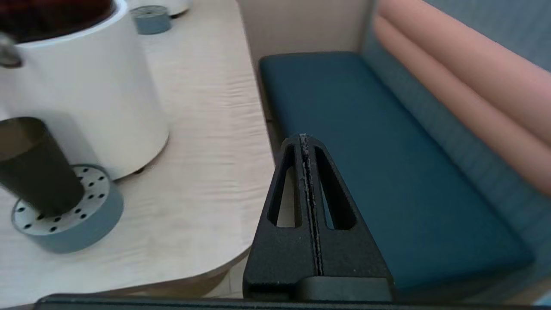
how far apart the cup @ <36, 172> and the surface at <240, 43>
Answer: Approx. 62.8 cm.
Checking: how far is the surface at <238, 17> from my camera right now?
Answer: Approx. 94.8 cm.
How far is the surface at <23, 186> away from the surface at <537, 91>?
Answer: Approx. 92.0 cm.
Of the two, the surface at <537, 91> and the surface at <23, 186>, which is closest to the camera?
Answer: The surface at <23, 186>.
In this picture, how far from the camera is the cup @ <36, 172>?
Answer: Approx. 31.6 cm.
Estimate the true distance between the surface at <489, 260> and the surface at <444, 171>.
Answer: Approx. 28.5 cm.
